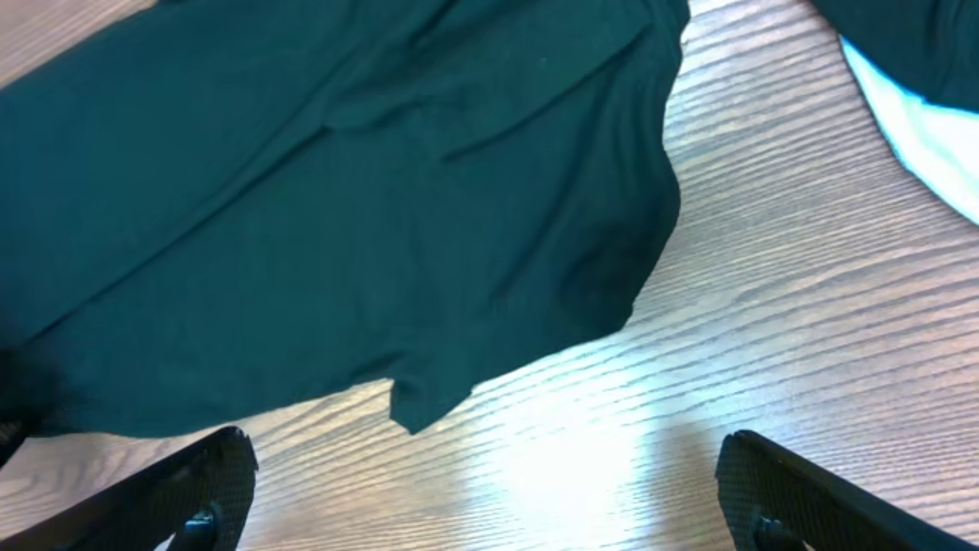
Question: Where do I need to move, side to side and up and down, to be pointing at the light blue garment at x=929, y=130 (centimeters)? Answer in JSON. Count right and up as positive.
Answer: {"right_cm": 22.7, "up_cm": 3.3}

Question: Where do I need to move, side to side and up and down, to be pointing at the dark fabric at x=915, y=35 (centimeters)? Answer in JSON. Positive means right and up.
Answer: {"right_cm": 21.0, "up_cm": 7.7}

Question: If we only count the gripper's forward direction, how far is the dark fabric at x=915, y=35 from the fingertips (centimeters)? Answer in JSON.
Answer: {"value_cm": 19.8}

Question: Would the gripper still be short of the light blue garment after advancing 10 centimeters in the direction it points? Answer in JSON.
Answer: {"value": true}

